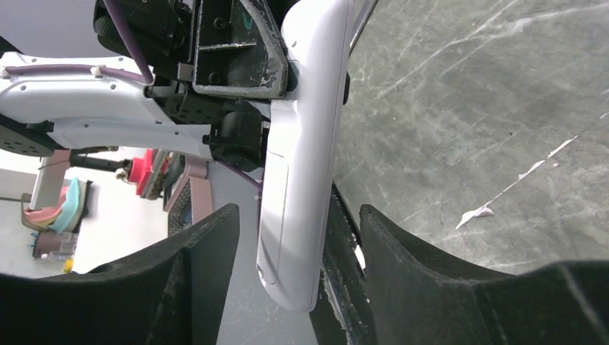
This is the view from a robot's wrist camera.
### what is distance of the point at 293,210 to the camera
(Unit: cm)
13.0 centimetres

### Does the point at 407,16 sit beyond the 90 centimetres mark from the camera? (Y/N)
N

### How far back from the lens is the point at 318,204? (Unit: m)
0.129 metres

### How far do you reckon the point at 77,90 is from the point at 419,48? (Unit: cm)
37.8 centimetres

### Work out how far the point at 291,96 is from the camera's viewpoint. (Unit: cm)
12.7 centimetres

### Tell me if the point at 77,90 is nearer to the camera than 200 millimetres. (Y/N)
N

